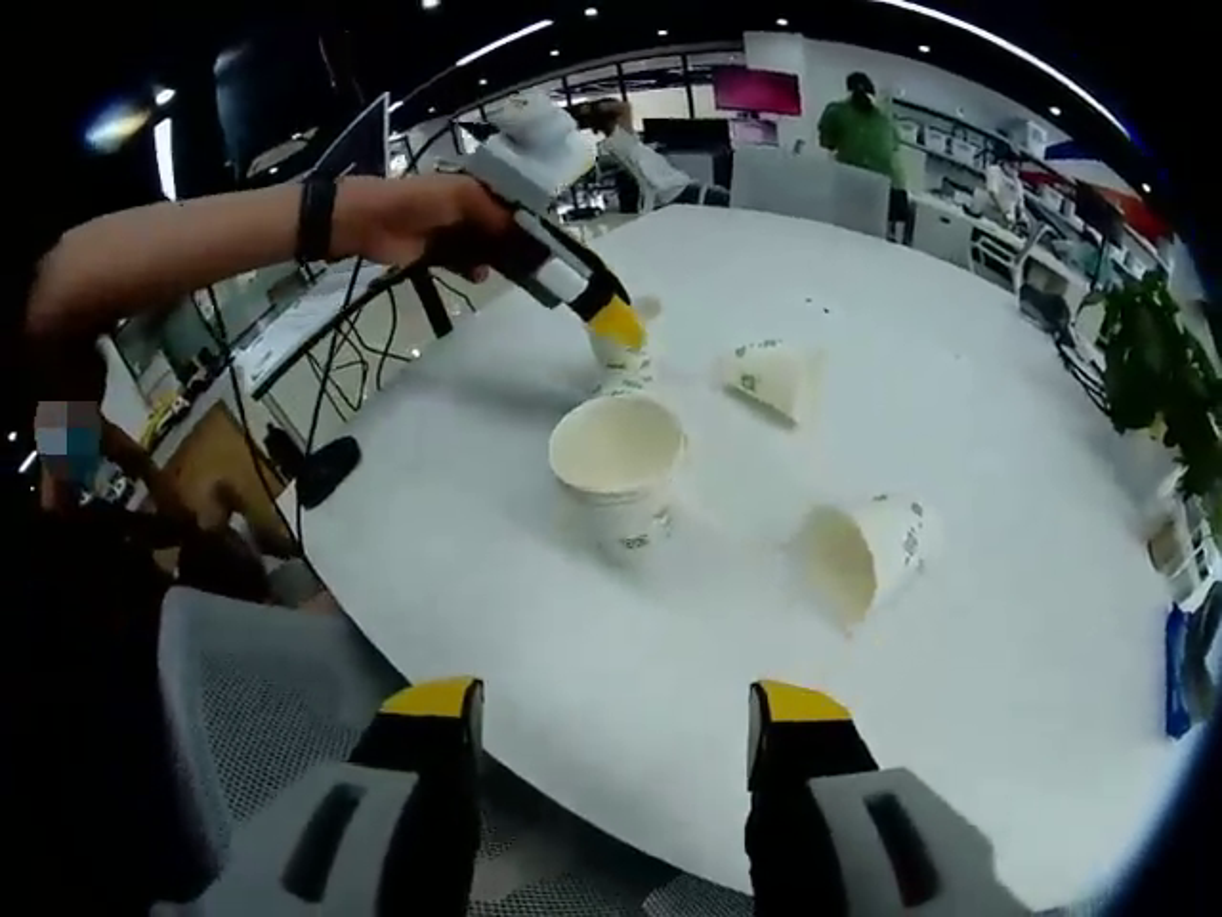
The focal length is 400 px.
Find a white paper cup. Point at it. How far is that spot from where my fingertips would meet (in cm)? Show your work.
Where the fingertips would meet: at (647, 651), depth ≈ 12.8 cm
White paper cup: at (617, 447), depth ≈ 21.8 cm
Ahead = object depth - fingertip depth = 21.8 - 12.8 = 9.0 cm
Right of the fingertips ≈ -0.9 cm
Down from the fingertips ≈ -7.7 cm
Total distance = √(ahead² + right² + down²) = √(9.0² + (-0.9)² + (-7.7)²) = 11.9 cm
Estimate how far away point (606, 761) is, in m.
0.190
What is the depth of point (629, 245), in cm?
69.8
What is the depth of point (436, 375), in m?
0.477
